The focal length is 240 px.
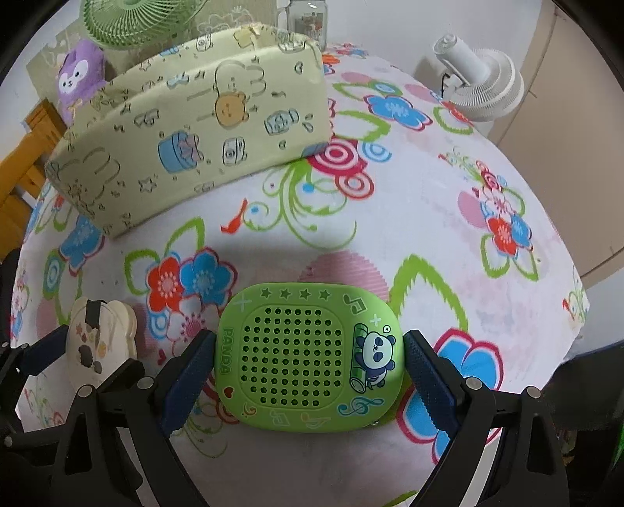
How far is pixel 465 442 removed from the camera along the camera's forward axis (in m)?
0.041

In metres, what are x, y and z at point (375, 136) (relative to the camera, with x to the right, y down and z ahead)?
(0.062, -0.125, 0.201)

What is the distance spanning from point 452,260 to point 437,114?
0.721ft

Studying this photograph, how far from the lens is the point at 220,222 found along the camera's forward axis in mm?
160

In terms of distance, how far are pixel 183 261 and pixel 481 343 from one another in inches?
8.25

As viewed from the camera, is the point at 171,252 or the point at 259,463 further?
the point at 171,252

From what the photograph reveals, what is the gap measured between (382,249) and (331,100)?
0.201 meters

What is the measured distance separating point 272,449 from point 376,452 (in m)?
0.058

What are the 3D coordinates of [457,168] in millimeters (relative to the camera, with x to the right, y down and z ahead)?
(144, -96, 188)

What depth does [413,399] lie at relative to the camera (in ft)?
0.374

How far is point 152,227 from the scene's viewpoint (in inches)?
6.27

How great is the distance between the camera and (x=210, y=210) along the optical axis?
0.539ft

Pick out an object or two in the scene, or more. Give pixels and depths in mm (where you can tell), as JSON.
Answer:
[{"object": "flowered tablecloth", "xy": [410, 203], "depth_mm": 168}, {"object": "white fan", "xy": [484, 81]}, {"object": "green panda case", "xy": [307, 351], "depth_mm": 106}]

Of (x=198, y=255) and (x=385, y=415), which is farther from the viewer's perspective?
(x=198, y=255)

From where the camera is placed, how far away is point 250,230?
157 mm

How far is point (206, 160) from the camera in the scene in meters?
0.141

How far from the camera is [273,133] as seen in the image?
14.5 centimetres

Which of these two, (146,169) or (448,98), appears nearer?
(146,169)
